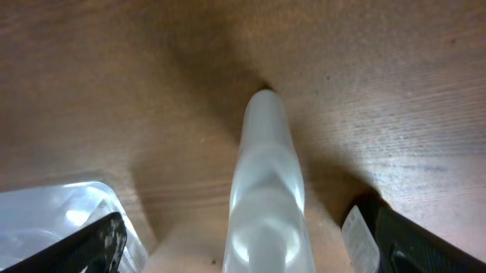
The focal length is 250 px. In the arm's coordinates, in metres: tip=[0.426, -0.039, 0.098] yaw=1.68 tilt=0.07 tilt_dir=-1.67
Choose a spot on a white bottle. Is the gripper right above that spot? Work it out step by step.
White bottle: at (267, 240)
Where the gripper would land: (240, 225)
Offset right in the image ≈ 0.009 m
Offset up in the image ≈ 0.004 m
Image right, in the arm's axes = (cos(yaw), sin(yaw)) = (cos(1.68), sin(1.68)) = (-0.109, 0.994)
Image up, in the arm's axes = (-sin(yaw), cos(yaw)) = (-0.994, -0.109)
Move = offset right × image right + offset up × image up = 0.009 × (-0.109, 0.994) + 0.004 × (-0.994, -0.109) = (-0.005, 0.009) m
Target = tip + move = (0.426, -0.039) + (-0.005, 0.009) = (0.421, -0.030) m
Distance to move = √((-0.005)² + 0.009²) = 0.010 m
Lined up (within 0.02 m)? 0.010 < 0.02, so yes
